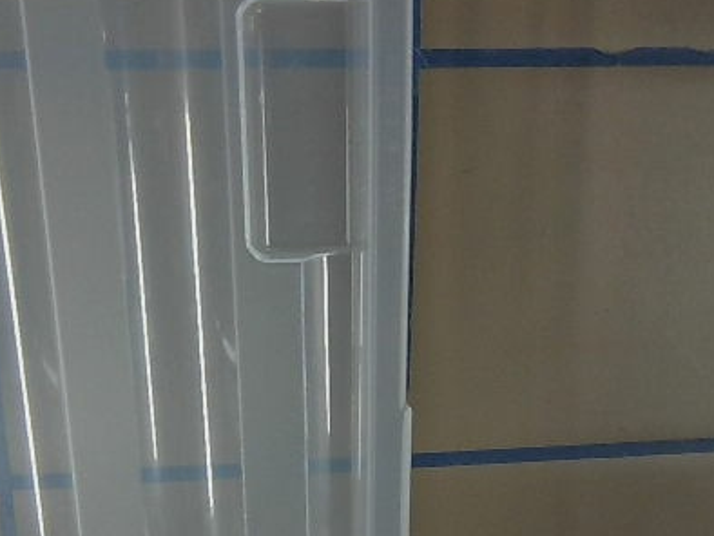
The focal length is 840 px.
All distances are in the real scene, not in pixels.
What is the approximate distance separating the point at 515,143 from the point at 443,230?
6.3 cm

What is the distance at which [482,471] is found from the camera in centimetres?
52.7

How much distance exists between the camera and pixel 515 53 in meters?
0.467

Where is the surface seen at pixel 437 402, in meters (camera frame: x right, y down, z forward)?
(0.049, 0.083, 0.511)

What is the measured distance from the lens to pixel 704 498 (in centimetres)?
55.4

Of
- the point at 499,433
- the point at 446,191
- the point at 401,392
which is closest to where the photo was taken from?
the point at 401,392

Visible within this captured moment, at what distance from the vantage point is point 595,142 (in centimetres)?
48.5

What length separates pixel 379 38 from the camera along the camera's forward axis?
0.889 ft

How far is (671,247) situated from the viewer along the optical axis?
1.663 feet

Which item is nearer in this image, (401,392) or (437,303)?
(401,392)

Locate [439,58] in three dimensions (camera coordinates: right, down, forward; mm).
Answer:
(44, -113, 462)

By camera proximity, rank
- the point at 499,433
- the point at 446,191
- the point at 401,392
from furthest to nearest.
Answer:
1. the point at 499,433
2. the point at 446,191
3. the point at 401,392

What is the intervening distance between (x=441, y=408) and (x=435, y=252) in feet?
0.323

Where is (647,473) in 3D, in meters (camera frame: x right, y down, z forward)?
(0.189, 0.134, 0.543)

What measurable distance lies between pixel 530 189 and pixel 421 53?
0.099 meters

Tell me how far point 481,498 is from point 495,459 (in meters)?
0.029

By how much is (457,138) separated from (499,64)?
4.5cm

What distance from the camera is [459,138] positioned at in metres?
0.474

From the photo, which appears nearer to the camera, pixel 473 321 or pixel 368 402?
pixel 368 402

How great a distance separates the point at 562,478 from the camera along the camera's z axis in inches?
21.09

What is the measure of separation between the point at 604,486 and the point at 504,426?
83mm

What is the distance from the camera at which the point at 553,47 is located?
1.538 feet
